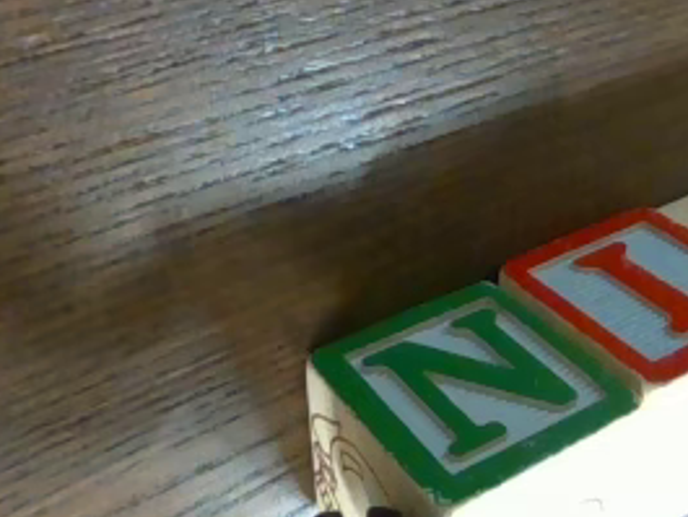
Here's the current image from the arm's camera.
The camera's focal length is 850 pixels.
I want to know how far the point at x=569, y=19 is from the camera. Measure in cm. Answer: The z-distance from the camera to the point at x=569, y=19 is 10.3cm.
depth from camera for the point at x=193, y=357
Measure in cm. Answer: From the lens, the point at x=193, y=357 is about 9.7cm away.
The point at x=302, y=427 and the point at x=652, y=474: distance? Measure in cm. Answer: Going straight from the point at x=302, y=427 to the point at x=652, y=474 covers 4.5cm.
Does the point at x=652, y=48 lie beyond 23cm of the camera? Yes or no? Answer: no
